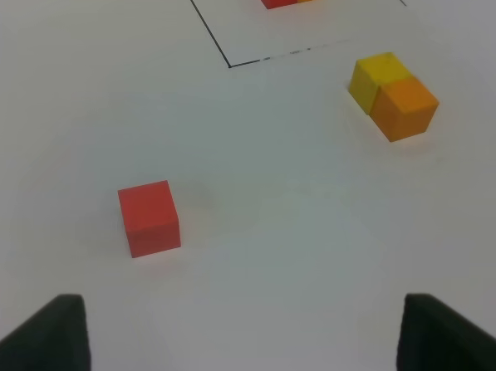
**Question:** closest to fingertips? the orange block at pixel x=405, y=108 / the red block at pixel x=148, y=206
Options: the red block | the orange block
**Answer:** the red block

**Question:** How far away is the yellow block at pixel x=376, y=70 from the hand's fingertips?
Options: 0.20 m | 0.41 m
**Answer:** 0.41 m

